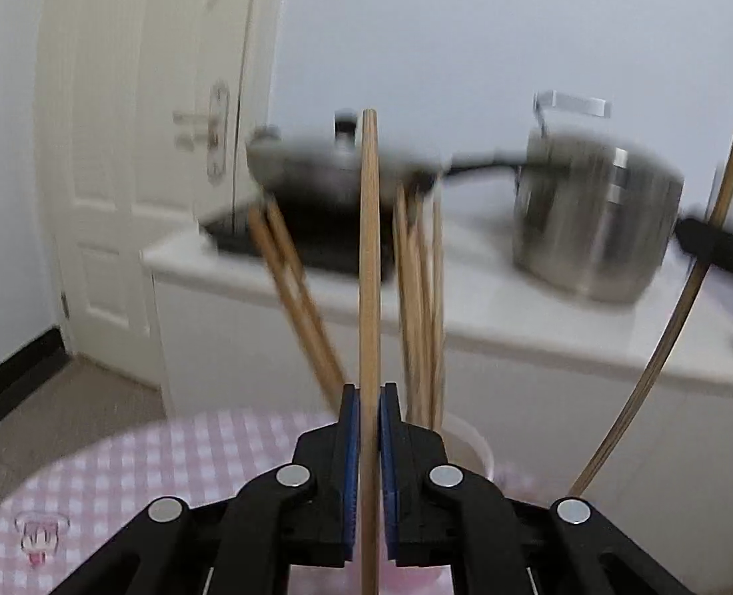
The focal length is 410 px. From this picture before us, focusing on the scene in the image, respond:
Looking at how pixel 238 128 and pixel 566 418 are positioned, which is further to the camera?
pixel 238 128

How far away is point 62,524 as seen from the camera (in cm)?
21.4

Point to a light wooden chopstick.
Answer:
(368, 296)

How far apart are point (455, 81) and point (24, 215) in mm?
1492

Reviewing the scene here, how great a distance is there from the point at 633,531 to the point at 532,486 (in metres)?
0.452

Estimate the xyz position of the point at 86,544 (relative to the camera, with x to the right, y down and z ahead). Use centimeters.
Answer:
(-20.5, 18.2, 20.8)

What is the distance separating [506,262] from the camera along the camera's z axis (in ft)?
2.200

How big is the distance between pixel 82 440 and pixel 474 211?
1.337 meters

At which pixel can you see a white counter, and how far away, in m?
[567, 329], 0.471 m

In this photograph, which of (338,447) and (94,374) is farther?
(94,374)

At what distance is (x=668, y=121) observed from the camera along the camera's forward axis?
0.681 meters

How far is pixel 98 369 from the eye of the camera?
1376mm

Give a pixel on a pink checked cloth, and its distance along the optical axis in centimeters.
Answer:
(100, 516), 23.5 centimeters

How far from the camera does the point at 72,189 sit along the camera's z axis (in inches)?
43.08

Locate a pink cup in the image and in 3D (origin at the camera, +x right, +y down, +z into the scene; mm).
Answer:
(470, 449), at (63, 92, 232)

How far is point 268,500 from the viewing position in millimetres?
71

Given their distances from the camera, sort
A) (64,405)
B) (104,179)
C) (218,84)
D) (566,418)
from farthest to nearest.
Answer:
(64,405)
(104,179)
(218,84)
(566,418)

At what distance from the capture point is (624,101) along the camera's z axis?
0.694 meters

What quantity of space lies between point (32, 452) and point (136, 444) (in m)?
1.129

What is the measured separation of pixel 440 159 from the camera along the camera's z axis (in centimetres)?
84.4

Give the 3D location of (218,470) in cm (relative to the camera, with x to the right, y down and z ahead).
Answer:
(-12.3, 14.4, 30.6)
